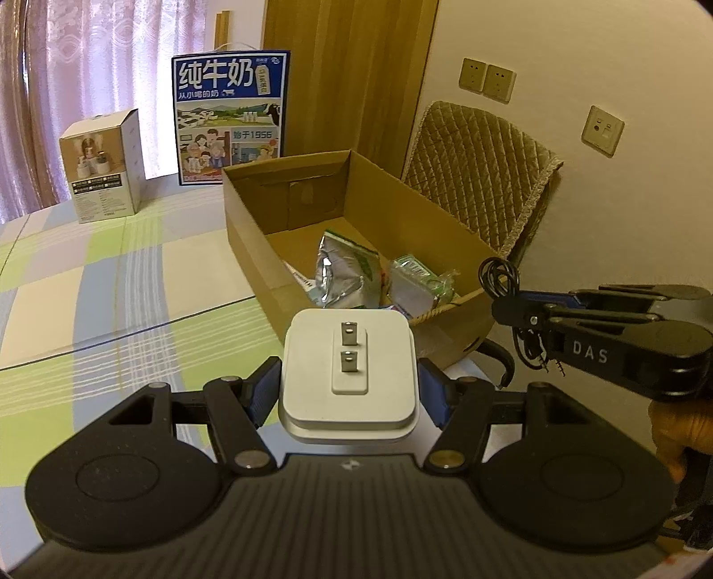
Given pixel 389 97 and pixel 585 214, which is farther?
pixel 389 97

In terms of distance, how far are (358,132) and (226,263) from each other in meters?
0.61

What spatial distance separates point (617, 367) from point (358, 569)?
0.431 feet

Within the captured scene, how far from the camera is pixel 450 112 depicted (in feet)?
2.52

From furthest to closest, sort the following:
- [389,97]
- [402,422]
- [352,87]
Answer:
[389,97] → [352,87] → [402,422]

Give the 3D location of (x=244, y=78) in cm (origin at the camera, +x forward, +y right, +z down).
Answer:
(49.9, -19.3, -37.3)

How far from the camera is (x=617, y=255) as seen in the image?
552 mm

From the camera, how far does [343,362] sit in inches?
5.14

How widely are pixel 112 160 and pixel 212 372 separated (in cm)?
42.1

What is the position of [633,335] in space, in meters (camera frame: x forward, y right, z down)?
(0.099, 0.117, 0.021)

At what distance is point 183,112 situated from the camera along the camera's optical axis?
516 millimetres

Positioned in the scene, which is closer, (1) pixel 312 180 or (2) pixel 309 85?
(1) pixel 312 180

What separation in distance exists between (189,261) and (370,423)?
16.75 inches

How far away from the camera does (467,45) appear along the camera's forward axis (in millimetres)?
686

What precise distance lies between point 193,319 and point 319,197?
10.98 inches

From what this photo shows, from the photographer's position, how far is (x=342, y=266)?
0.37 meters

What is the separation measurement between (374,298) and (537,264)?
59.6 centimetres

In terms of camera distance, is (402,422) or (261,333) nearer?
(402,422)

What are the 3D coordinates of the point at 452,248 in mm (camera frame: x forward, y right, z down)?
(387, 122, -42)

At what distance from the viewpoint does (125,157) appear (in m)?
0.45

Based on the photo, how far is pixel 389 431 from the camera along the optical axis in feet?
0.40

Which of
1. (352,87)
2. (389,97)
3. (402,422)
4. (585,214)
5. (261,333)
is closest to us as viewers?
(402,422)

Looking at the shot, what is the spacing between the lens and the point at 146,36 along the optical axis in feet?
2.88
